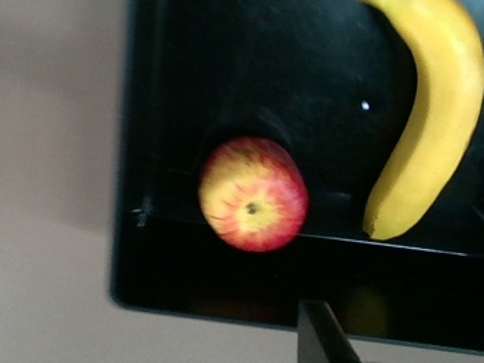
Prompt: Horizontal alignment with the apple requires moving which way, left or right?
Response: right

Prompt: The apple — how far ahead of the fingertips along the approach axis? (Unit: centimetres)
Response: ~18 centimeters

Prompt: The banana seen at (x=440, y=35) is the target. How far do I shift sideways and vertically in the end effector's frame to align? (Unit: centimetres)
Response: right by 17 centimeters, up by 10 centimeters

